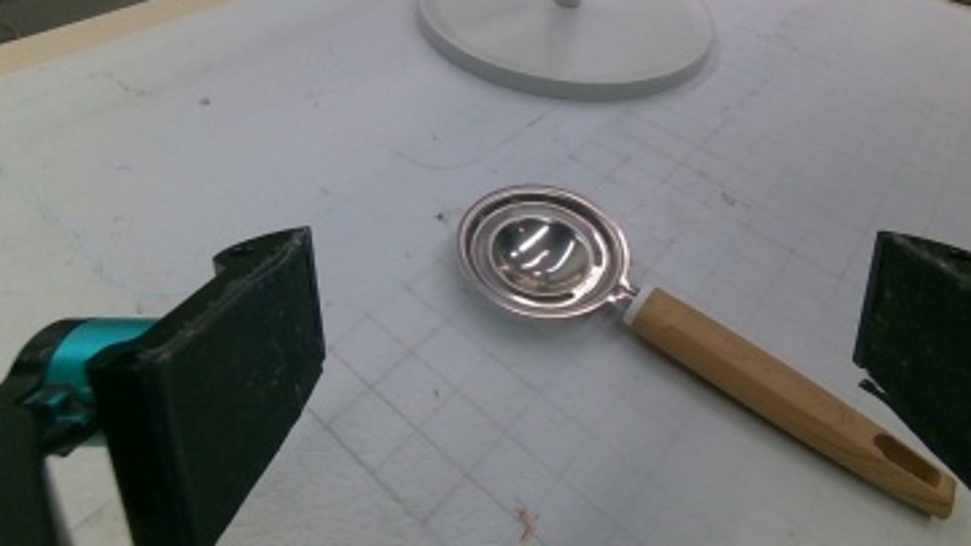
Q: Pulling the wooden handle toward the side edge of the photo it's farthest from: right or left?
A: left
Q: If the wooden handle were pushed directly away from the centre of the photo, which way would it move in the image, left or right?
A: right
